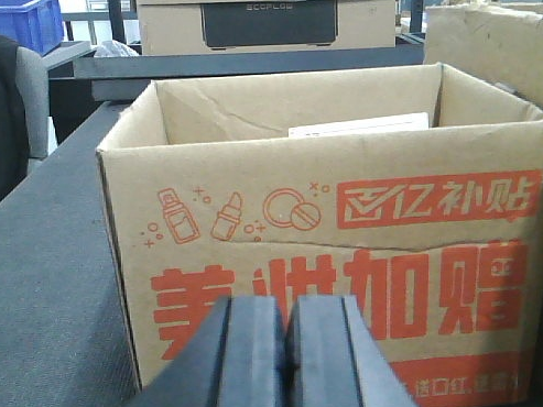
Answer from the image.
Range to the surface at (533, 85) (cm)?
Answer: 29.3
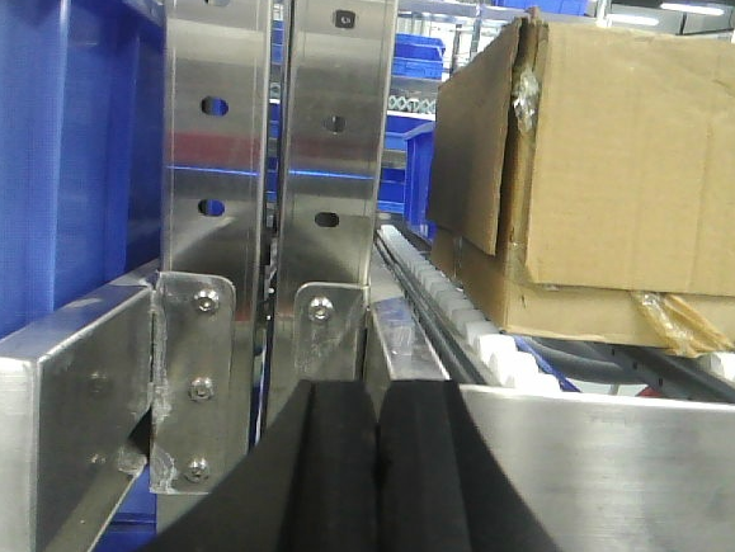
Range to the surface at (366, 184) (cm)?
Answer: 31.9
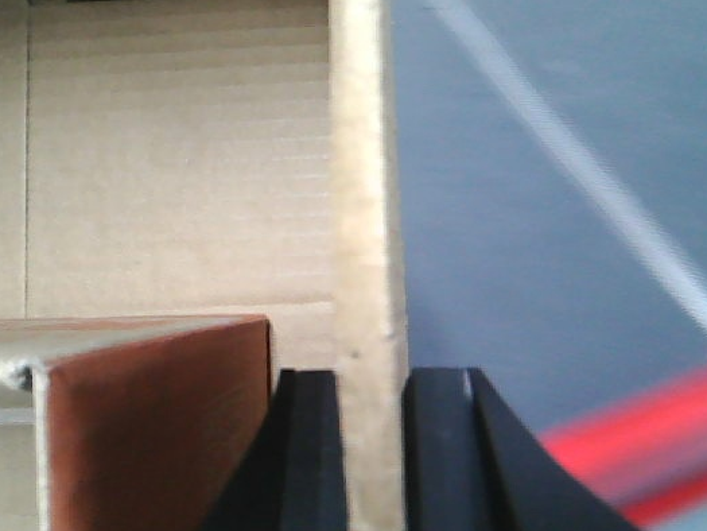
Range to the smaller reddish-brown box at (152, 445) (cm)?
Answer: 15.4
